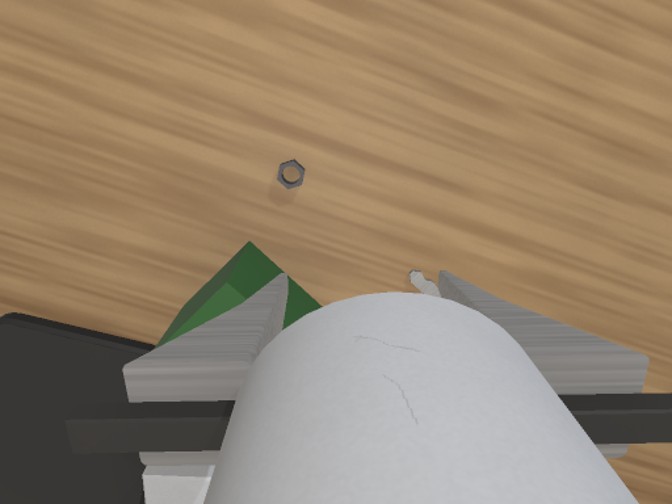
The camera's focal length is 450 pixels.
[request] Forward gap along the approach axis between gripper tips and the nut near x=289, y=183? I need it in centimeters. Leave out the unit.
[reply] 2.5
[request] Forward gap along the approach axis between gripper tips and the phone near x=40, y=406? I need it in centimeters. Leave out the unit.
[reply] 2.0
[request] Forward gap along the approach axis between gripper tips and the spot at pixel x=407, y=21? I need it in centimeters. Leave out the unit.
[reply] 2.7
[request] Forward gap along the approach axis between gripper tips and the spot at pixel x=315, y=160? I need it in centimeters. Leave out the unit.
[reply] 2.8
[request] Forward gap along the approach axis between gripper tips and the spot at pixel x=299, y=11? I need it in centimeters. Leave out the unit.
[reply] 2.7
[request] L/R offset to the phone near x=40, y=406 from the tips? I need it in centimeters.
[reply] 14.2 to the left
